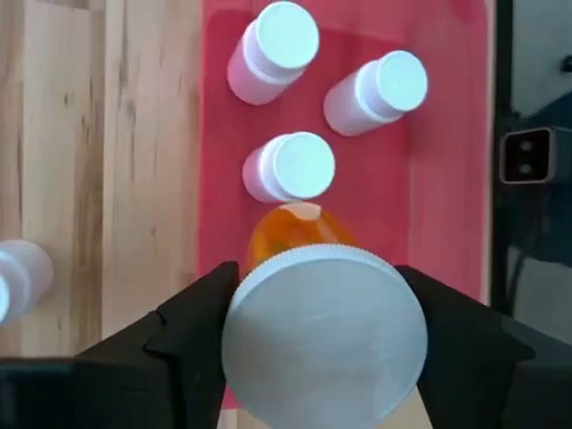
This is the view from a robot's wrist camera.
> What's the distance from my viewpoint to the point at (18,128)?
roughly 226 mm
> If you stretched a string from the point at (460,87) straight to the point at (271,157), how long would it be?
roughly 160 mm
> For the point at (271,157) and the point at (427,346), which is farther from the camera?
the point at (271,157)
> Depth estimate for the point at (319,135), please.
roughly 289 mm
